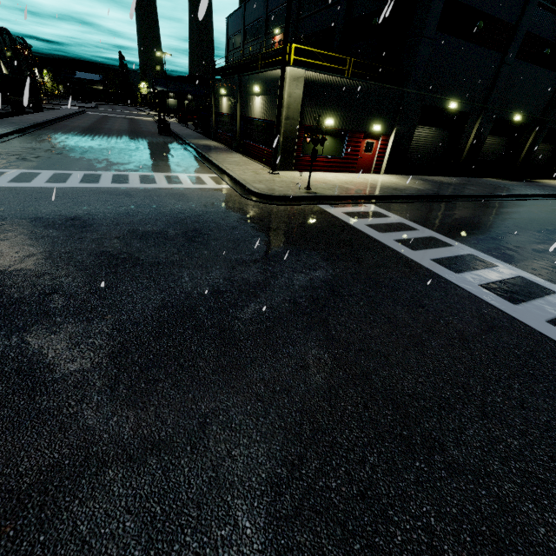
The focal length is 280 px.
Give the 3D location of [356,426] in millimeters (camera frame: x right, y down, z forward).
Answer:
(912, 1718, 3225)

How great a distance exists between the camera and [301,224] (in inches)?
360

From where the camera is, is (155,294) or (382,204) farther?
(382,204)

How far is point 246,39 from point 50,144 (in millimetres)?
33421

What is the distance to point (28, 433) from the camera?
9.14ft

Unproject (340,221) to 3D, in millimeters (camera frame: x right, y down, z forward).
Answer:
(2253, -2036, 9945)

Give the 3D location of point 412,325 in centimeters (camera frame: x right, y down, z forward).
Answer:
(243, 86, 502)

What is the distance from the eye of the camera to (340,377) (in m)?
3.82

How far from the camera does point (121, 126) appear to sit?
32688 millimetres

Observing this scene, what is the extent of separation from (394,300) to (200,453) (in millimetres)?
4506

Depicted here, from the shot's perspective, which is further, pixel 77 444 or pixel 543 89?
pixel 543 89

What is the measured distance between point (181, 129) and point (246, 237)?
115ft

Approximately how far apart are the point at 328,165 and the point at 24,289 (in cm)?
1646

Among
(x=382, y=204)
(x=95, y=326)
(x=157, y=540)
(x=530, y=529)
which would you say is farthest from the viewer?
(x=382, y=204)

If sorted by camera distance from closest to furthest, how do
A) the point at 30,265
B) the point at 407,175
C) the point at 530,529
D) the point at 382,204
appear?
the point at 530,529, the point at 30,265, the point at 382,204, the point at 407,175

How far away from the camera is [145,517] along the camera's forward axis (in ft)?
7.61

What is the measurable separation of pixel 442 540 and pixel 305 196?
10.7 m

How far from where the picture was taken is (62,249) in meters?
6.05

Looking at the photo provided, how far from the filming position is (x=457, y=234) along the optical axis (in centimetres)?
1007

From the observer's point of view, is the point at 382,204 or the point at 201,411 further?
the point at 382,204

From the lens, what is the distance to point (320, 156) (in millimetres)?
16906

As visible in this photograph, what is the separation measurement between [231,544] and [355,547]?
3.35 feet

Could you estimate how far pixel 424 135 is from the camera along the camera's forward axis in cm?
1980
